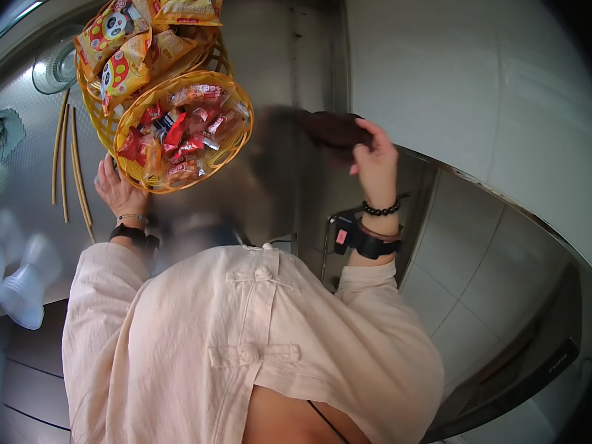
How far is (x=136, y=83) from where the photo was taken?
0.565ft

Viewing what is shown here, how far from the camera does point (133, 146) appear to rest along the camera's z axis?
220mm

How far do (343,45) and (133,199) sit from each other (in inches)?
20.11

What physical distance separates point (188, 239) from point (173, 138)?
35.4 centimetres

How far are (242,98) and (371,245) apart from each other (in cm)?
28.0

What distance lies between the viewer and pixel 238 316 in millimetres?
183

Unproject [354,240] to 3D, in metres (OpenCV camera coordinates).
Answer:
(0.094, 0.029, 0.352)

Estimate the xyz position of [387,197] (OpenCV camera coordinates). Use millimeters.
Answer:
(125, -34, 293)

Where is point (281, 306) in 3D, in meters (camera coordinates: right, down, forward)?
(-0.013, 0.078, 0.198)

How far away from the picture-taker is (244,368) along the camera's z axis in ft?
0.50

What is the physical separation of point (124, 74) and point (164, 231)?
1.383 feet

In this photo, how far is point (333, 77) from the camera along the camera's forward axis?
0.43 metres

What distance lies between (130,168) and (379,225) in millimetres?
354

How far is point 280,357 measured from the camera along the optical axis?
160 millimetres

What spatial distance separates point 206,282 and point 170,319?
0.06 m

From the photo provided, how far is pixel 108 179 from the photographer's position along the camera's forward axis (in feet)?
0.92

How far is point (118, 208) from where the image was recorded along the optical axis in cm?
31.7

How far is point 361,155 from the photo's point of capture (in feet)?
0.98
